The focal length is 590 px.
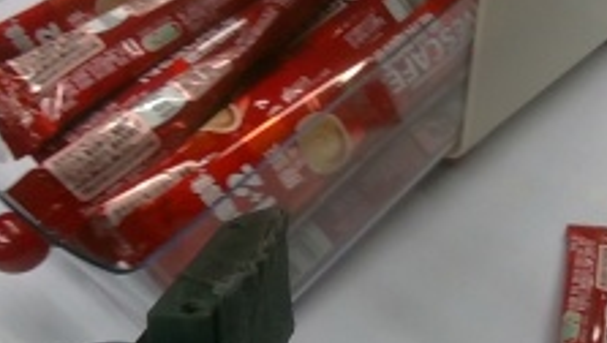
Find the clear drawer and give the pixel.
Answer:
[28,126]

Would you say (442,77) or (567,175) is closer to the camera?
(442,77)

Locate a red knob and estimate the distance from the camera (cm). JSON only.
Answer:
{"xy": [12, 240], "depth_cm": 17.2}

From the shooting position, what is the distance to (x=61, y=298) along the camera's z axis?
0.658 feet

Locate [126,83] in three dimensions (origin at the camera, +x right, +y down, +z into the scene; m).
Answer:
(-0.056, -0.028, 0.205)

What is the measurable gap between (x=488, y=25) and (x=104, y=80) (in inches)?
4.70

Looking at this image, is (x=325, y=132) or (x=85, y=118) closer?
(x=325, y=132)

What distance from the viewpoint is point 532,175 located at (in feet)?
0.710

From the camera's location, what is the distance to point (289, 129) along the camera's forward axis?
0.492 ft

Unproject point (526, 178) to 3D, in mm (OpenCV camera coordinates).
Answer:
(85, 2, 216)

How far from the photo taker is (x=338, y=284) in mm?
192

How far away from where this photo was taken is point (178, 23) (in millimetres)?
207

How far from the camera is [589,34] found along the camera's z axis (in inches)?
8.96

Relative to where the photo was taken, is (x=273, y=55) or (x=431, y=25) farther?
(x=273, y=55)

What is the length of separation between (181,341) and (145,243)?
6.9 cm

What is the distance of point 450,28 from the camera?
0.165 meters

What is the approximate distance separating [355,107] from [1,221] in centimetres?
10.1

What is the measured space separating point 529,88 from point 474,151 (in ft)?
0.106

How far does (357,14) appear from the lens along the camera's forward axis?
0.176 metres
